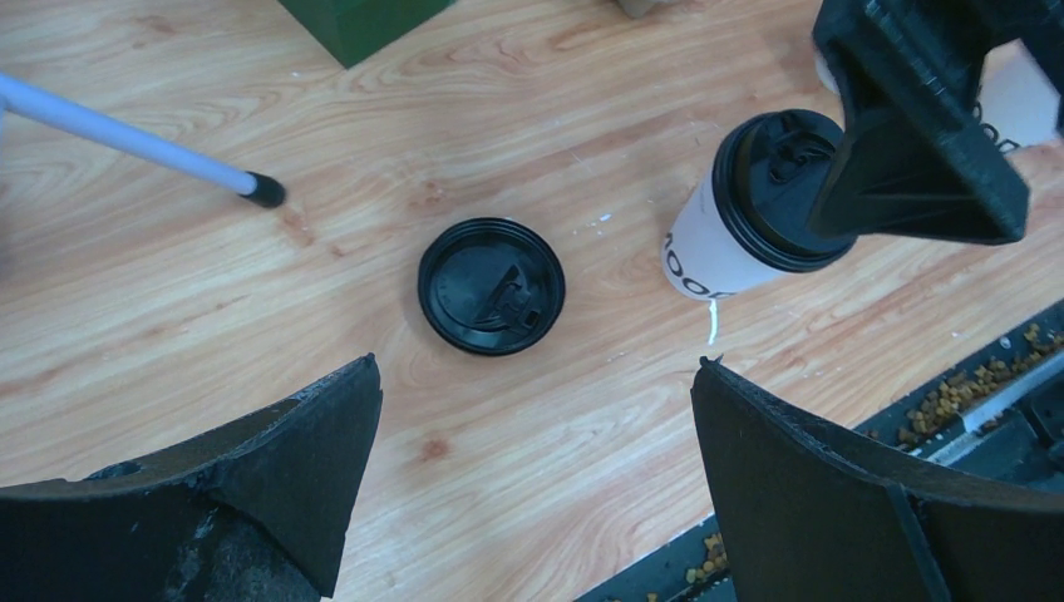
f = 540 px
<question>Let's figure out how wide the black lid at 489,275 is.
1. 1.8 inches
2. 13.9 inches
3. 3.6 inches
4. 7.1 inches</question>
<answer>3. 3.6 inches</answer>
